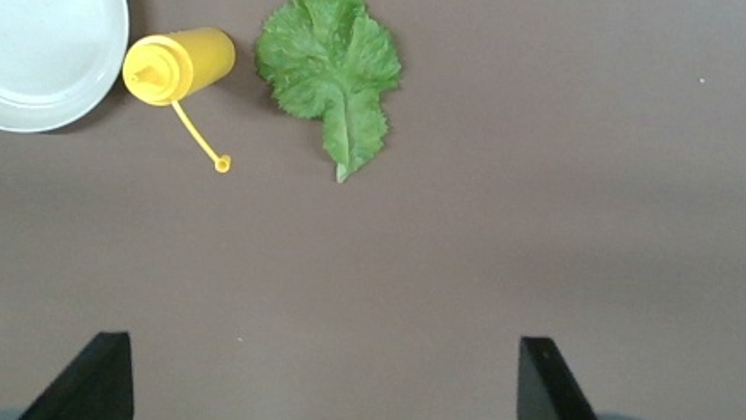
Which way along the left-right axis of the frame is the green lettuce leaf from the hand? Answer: Left
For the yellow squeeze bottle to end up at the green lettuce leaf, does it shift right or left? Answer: Right
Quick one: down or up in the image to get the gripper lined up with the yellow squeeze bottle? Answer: Up
